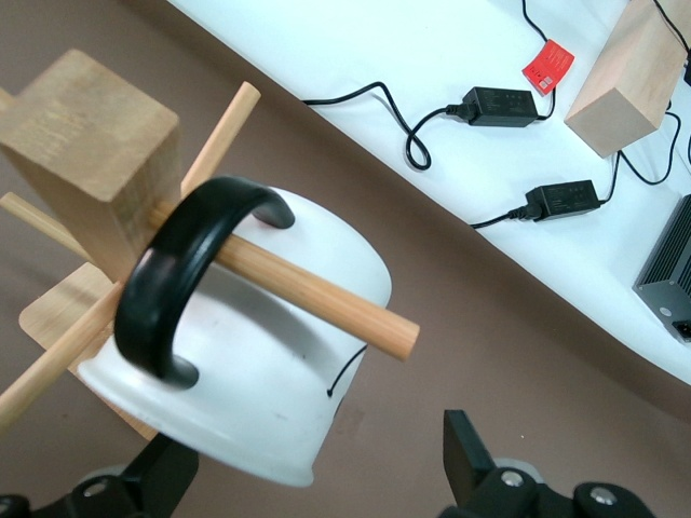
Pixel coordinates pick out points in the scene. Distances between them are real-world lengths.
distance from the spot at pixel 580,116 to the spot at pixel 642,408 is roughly 43.7 centimeters
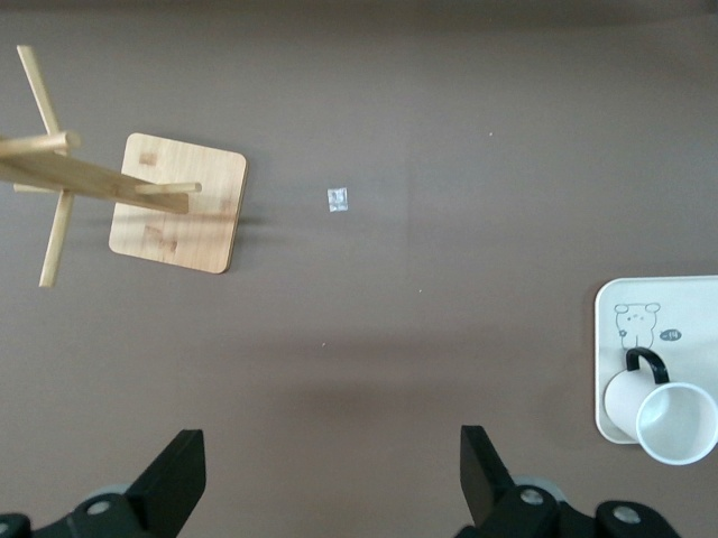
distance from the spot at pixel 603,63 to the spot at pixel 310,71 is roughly 38.0 centimeters
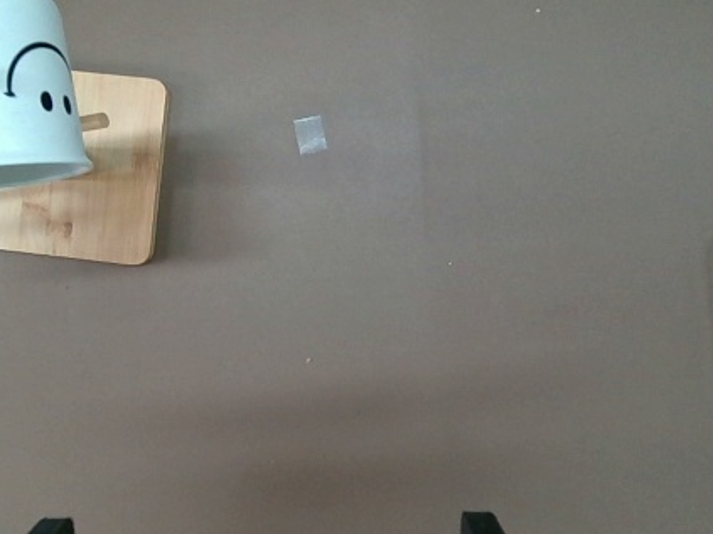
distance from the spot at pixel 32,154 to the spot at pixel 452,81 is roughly 37.3 centimeters
